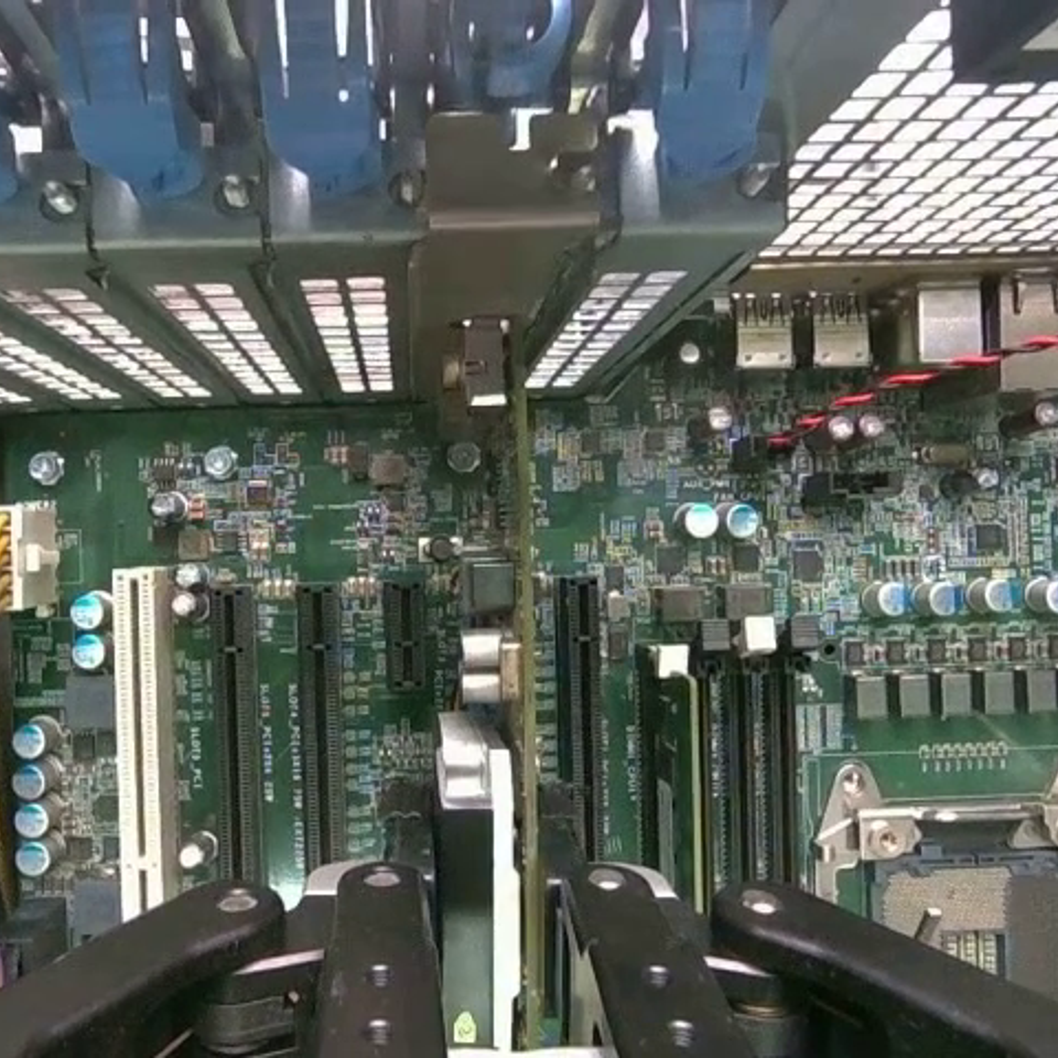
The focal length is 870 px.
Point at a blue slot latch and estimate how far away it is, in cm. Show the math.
Position in the image: (320, 67)
Edge pixels: (263, 101), (376, 93)
Size in the image = √((376 - 263)² + (101 - 93)²) = 113 px
Actual size ≈ 1.2 cm
Distance from the camera = focal length × actual size / size in the image = 870 × 1.2 / 113 = 9.2 cm
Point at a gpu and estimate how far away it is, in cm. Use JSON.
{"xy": [483, 684], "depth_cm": 15.6}
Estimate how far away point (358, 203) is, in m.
0.102
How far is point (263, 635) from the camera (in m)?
0.209
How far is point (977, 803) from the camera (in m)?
0.211
